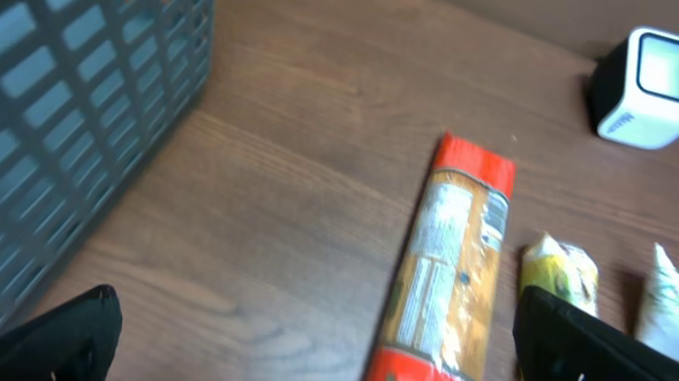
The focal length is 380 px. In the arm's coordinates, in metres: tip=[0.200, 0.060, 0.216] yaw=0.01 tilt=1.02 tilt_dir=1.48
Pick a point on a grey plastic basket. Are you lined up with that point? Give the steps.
Grey plastic basket: at (75, 43)
Where the gripper would land if lowered straight down: (257, 371)
Offset right in the image ~ -0.112 m
Offset up in the image ~ 0.130 m
Image right, in the arm's axes = (cos(yaw), sin(yaw)) = (cos(0.01), sin(0.01)) = (1.000, 0.010)
Image up, in the arm's axes = (-sin(yaw), cos(yaw)) = (-0.010, 1.000)
Move = offset right * image right + offset up * image up = -0.112 * (1.000, 0.010) + 0.130 * (-0.010, 1.000) = (-0.113, 0.129) m
New position = tip + move = (0.200, 0.060) + (-0.113, 0.129) = (0.087, 0.189) m
Distance to move = sqrt((-0.113)**2 + 0.129**2) = 0.171 m
Lined up (within 0.02 m)? 0.171 >= 0.02, so no
